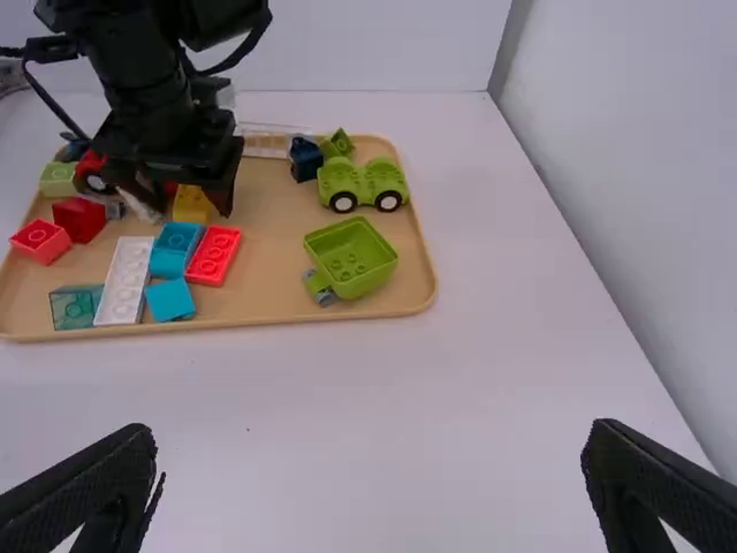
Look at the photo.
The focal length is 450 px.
**Question:** If a cloth were dragged sideways across the view toward the left, which would be the final one it met, the long white brick at pixel (124,280) or the green open-topped block at pixel (351,257)?
A. the long white brick B. the green open-topped block
**Answer:** A

**Question:** If the robot finishes with the green open-topped block at pixel (351,257) and moves on to the translucent teal brick at pixel (76,307), is its sideways motion in the image to the right or left?
A. right B. left
**Answer:** B

**Question:** Would the translucent teal brick at pixel (76,307) fit inside a box that only just holds the green open-topped block at pixel (351,257)?
A. no B. yes
**Answer:** B

**Question:** When the long white brick at pixel (124,280) is dragged toward the photo's centre, which side of it leads, right or left?
A. left B. right
**Answer:** B

**Question:** Scanned at equal distance, which of the translucent teal brick at pixel (76,307) or the green open-topped block at pixel (351,257) would fill fewer pixels of a time-of-flight sensor's image?
A. the translucent teal brick B. the green open-topped block
**Answer:** A

